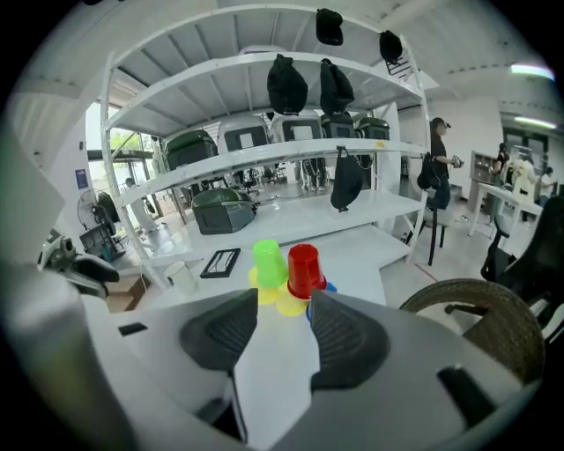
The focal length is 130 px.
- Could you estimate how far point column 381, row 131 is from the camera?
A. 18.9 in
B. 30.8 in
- B
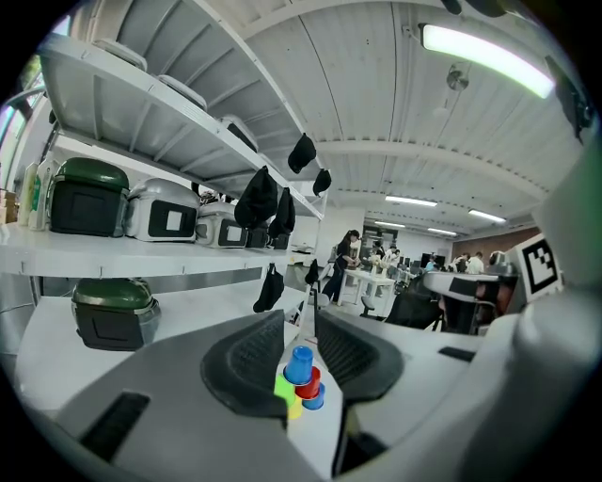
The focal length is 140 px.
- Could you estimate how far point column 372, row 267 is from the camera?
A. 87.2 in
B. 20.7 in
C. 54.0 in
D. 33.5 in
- A
